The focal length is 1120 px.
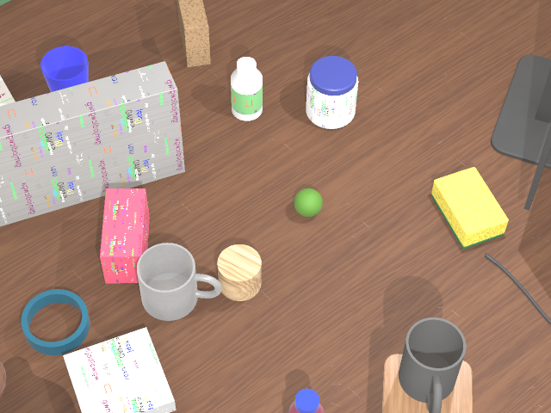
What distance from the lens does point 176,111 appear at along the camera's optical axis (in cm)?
159.8

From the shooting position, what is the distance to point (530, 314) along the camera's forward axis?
5.187 ft

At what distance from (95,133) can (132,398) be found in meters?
0.376

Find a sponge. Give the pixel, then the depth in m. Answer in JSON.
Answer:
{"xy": [469, 207], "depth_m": 1.638}

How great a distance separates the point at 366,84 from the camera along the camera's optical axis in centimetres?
182.6

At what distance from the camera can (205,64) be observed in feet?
6.053

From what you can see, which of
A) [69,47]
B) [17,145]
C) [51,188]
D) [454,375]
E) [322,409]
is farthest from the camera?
[69,47]

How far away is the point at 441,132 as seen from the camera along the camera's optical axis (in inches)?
69.72

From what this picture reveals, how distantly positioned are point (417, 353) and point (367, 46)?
0.697 m

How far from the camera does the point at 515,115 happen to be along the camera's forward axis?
5.837 feet

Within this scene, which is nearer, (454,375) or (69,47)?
(454,375)

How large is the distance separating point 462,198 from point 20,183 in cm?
64.4

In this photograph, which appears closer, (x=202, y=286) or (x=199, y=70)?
(x=202, y=286)

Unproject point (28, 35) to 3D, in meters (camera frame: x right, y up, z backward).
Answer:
(-0.416, 0.288, -1.881)

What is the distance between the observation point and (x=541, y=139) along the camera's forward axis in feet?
5.746

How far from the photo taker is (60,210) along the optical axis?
167.5cm

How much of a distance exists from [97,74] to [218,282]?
1.595ft

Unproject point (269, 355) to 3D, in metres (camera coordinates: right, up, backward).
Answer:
(-0.009, -0.206, -1.539)
